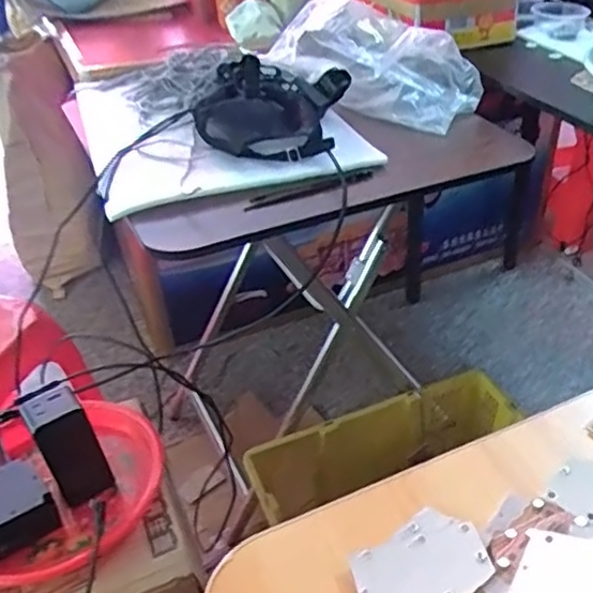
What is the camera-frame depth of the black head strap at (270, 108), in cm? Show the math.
Edge pixels: (195, 104), (335, 103)
True size across the line of sight ≈ 21.6 cm
Size in pixels = √((335 - 195)² + (104 - 103)²) = 140 px
Focal length ≈ 670 px
Depth = focal length × true size / size in pixels = 670 × 21.6 / 140 = 103.4 cm
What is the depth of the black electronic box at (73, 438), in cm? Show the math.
Edge pixels: (41, 392), (95, 497)
True size across the line of sight ≈ 13.0 cm
Size in pixels = √((95 - 41)² + (497 - 392)²) = 118 px
Depth = focal length × true size / size in pixels = 670 × 13.0 / 118 = 73.8 cm
